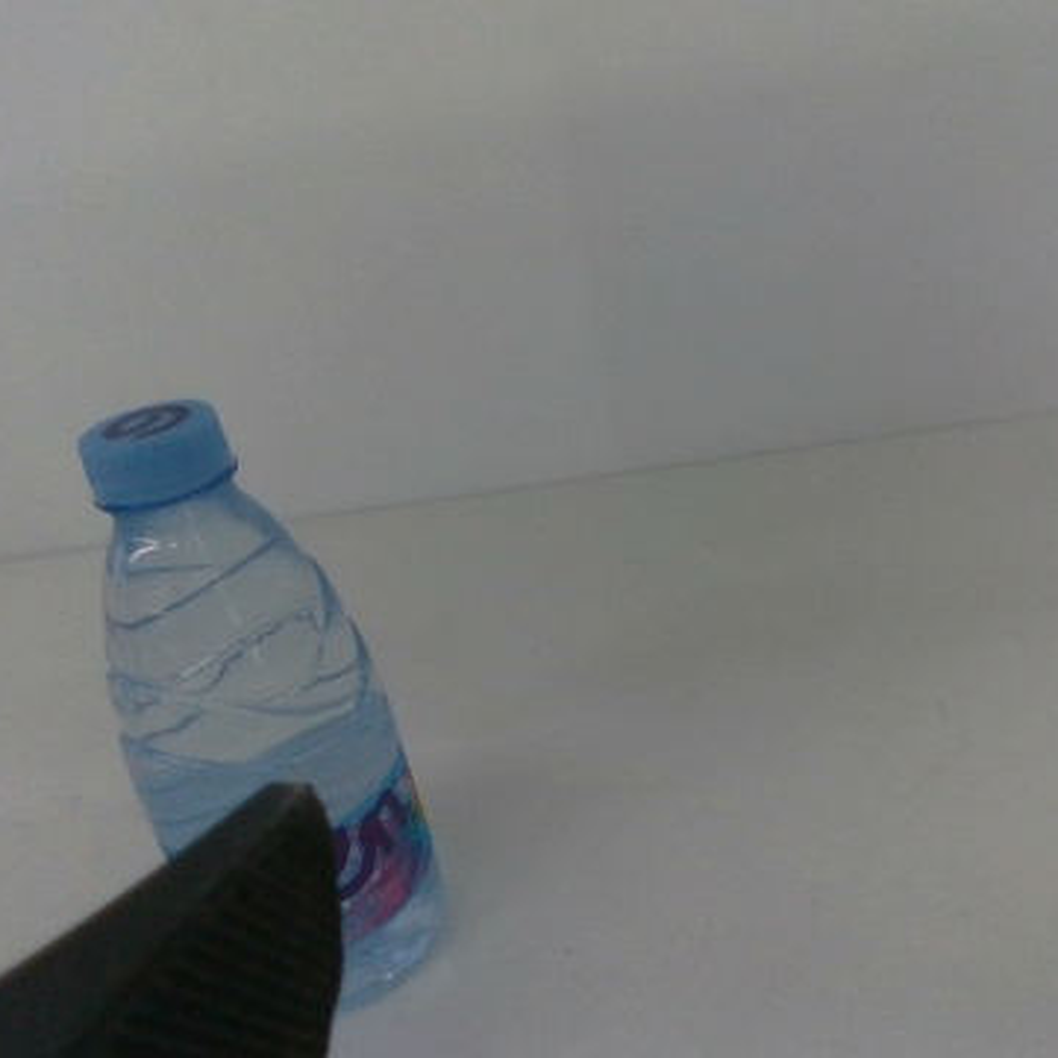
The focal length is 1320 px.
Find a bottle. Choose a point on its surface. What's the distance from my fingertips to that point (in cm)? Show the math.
Where the fingertips would meet: at (733, 895), depth ~ 11.9 cm
Bottle: at (248, 700), depth ~ 31.6 cm
Forward = object depth - fingertip depth = 31.6 - 11.9 = 19.7 cm
Right of the fingertips ~ -10.3 cm
Down from the fingertips ~ 0.7 cm
Total distance = sqrt(forward**2 + right**2 + down**2) = sqrt(19.7**2 + (-10.3)**2 + 0.7**2) = 22.2 cm
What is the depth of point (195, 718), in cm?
31.6
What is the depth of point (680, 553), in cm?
56.8
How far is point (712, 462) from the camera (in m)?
0.65
